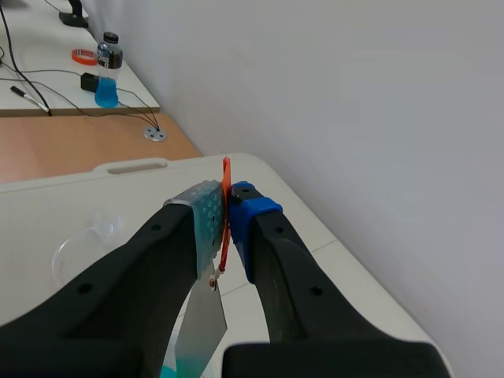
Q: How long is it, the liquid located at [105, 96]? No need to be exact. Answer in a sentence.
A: The longest visible dimension of the liquid located at [105, 96] is 0.09 m.
